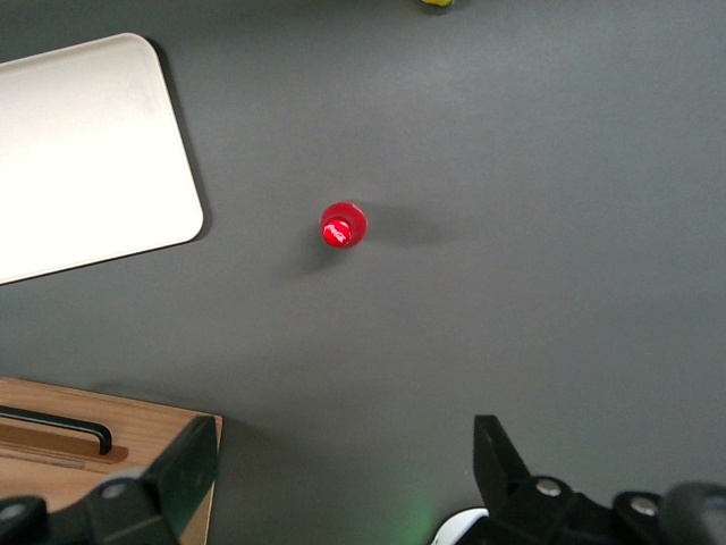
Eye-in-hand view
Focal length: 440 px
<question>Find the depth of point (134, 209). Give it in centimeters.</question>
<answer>~59.1 cm.</answer>
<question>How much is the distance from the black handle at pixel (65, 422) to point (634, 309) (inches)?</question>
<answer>~30.2 in.</answer>
